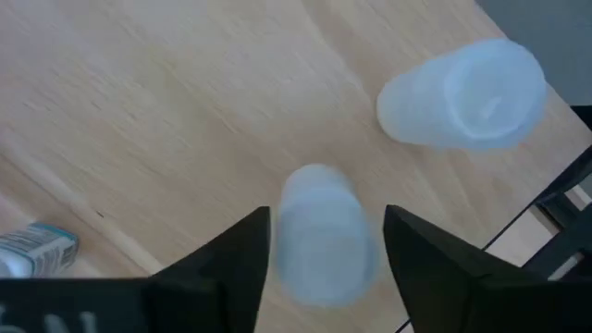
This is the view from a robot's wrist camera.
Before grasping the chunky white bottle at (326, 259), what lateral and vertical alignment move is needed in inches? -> Left 0.1 inches, then down 0.0 inches.
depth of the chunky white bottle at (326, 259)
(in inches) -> About 3.5 inches.
